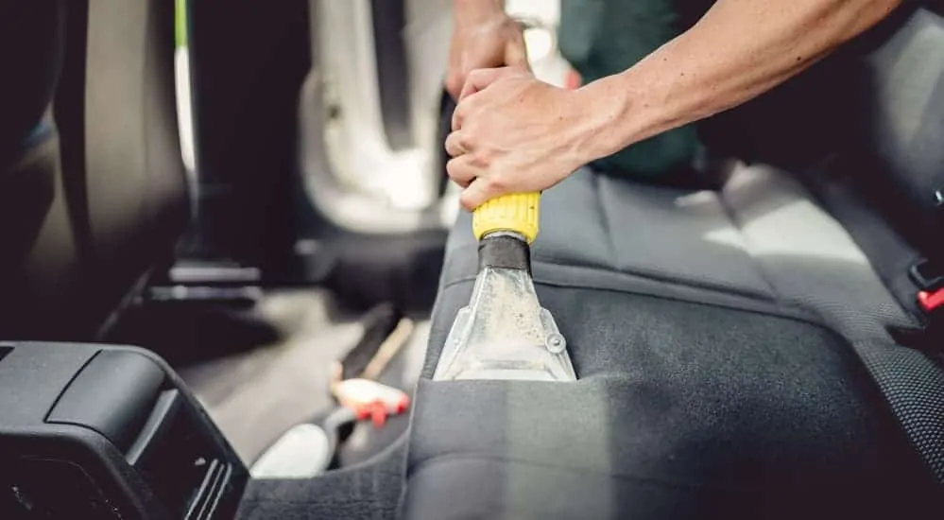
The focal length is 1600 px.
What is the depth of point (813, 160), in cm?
155.2
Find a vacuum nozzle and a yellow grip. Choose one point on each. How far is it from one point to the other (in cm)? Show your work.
Vacuum nozzle: pixel (505, 305), depth ≈ 118.0 cm
Yellow grip: pixel (508, 216), depth ≈ 122.7 cm
Offset in the image plane ≈ 6.8 cm
Depth offset = 122.7 − 118.0 = 4.7 cm
Total distance = √(offset in the image plane² + depth offset²) = √(6.8² + 4.7²) = 8.3 cm
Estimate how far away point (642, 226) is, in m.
1.43
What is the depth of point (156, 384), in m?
1.26
